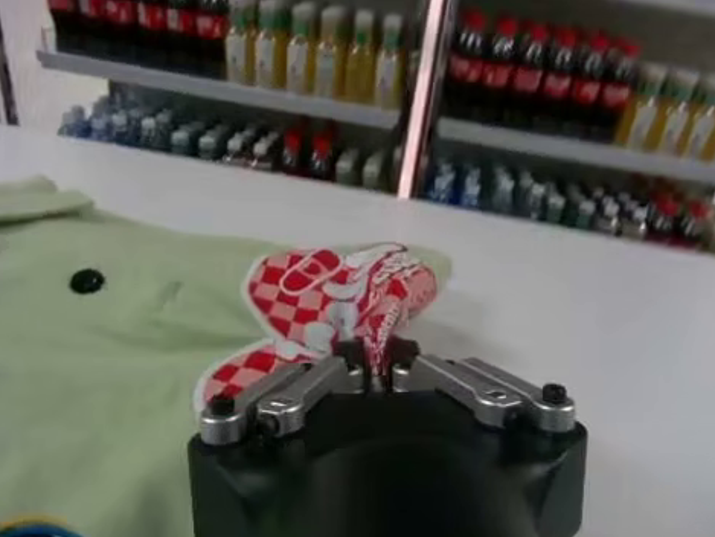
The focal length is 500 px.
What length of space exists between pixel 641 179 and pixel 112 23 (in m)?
1.458

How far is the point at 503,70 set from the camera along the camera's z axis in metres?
1.166

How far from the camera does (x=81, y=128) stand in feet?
4.427

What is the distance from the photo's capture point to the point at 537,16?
4.430ft

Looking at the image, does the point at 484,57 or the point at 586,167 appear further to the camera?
the point at 586,167

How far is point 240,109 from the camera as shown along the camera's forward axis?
59.29 inches

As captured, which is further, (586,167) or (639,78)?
(586,167)

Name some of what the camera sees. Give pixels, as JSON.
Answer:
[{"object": "shirt", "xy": [66, 366]}]

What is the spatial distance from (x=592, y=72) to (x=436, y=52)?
0.395 metres

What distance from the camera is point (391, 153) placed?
1.439 metres

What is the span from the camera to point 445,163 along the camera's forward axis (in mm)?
1428

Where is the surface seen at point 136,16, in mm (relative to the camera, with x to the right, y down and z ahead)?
(-518, -593, 1211)

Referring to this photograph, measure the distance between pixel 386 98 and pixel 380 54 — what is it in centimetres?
10.0

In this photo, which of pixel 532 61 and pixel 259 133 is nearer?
pixel 532 61

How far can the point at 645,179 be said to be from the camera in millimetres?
1409

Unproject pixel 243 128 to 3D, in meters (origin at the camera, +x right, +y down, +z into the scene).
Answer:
(-0.326, -0.400, 1.469)

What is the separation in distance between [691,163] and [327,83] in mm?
900

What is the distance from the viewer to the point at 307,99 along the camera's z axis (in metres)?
1.217
